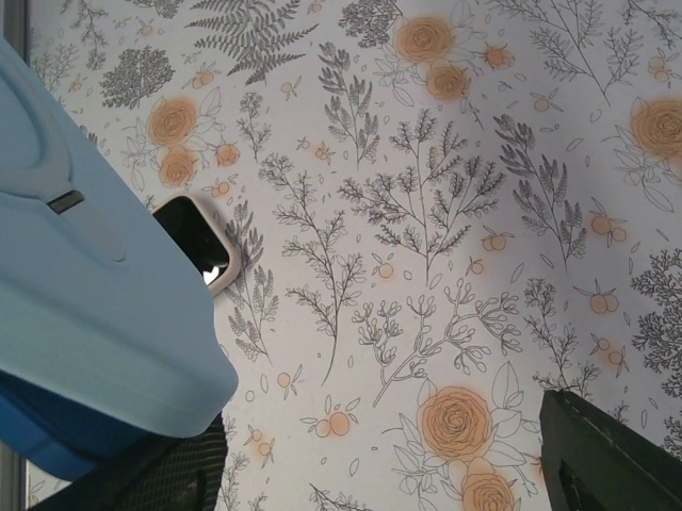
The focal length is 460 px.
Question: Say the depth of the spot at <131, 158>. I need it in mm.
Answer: 353 mm

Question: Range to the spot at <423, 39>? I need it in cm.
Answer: 32.4 cm

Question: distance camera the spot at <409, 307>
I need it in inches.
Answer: 10.6 in

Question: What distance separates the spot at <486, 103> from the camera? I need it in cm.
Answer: 29.7 cm

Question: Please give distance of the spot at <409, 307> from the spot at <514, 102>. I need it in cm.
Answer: 15.2 cm

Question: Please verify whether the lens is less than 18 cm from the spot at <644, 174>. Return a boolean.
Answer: False

